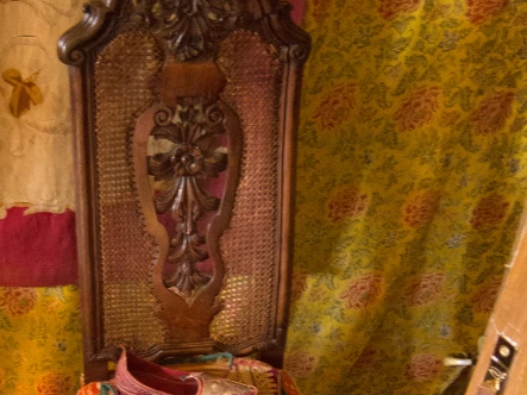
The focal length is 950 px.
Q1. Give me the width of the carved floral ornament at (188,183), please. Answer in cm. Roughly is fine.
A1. 10 cm

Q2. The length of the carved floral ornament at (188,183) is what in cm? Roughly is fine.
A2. 31 cm

